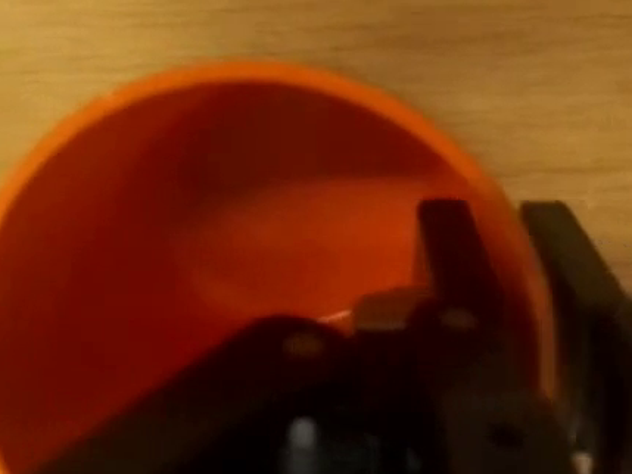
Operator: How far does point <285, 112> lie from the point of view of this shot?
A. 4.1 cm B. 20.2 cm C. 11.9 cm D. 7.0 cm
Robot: B
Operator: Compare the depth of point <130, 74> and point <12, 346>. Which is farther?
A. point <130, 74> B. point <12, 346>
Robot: A
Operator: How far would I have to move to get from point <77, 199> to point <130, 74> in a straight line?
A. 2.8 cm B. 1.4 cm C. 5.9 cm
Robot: C
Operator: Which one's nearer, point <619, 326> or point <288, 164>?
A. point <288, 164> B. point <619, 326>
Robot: B
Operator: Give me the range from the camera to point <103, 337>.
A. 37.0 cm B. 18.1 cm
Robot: B
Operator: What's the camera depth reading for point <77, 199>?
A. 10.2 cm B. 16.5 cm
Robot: B
